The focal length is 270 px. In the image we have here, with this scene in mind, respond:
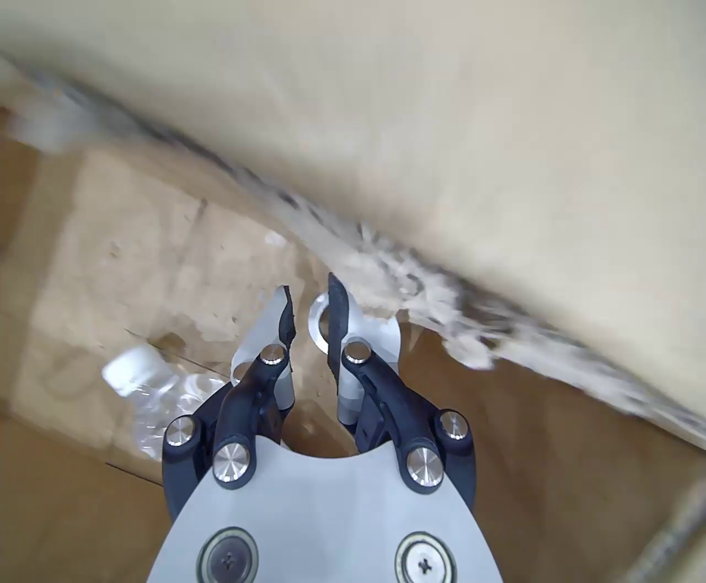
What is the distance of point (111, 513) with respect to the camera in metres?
0.167

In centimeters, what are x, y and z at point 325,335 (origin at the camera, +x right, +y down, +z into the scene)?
(-0.9, 3.6, 18.9)

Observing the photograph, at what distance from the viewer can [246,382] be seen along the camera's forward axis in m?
0.076

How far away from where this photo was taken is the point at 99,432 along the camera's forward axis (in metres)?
0.192

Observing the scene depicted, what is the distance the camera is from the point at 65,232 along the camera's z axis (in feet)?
0.563

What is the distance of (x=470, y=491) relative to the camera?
61 millimetres

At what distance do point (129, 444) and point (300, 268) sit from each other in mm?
186

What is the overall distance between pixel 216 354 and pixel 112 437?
4.11 inches

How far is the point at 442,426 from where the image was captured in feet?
0.224

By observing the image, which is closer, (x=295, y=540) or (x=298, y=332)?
(x=295, y=540)

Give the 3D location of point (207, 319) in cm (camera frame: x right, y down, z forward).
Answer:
(-9.2, 2.5, 18.8)

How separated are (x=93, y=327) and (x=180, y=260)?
0.256 feet

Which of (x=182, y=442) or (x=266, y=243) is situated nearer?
(x=182, y=442)

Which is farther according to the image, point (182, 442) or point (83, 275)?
point (83, 275)

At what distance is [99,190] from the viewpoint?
170 mm

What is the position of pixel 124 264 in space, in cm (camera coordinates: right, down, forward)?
(-14.3, -1.4, 17.8)

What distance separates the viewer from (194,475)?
63 millimetres

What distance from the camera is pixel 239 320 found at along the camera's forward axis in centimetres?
19.0

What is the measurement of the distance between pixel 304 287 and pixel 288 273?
0.015m

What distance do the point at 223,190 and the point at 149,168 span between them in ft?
0.160

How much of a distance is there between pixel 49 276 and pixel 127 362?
0.305 feet
